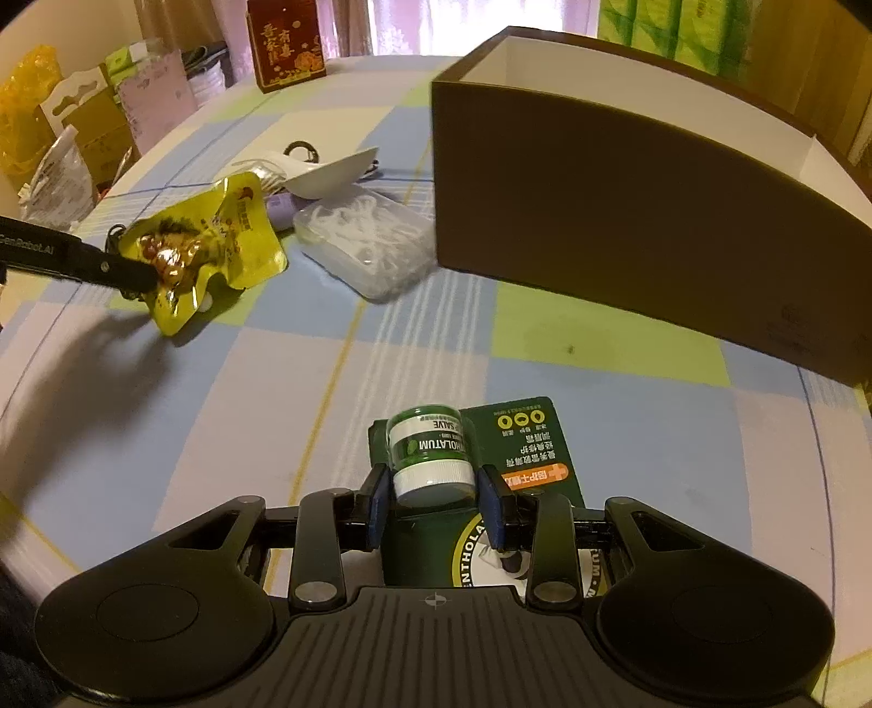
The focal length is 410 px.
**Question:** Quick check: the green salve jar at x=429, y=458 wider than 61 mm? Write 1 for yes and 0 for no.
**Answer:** 0

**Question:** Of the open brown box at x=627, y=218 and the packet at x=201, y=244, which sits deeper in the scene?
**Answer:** the packet

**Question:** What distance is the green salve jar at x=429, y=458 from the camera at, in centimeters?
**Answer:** 12.7 cm

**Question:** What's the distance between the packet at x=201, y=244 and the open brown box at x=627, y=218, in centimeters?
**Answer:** 23.9 cm

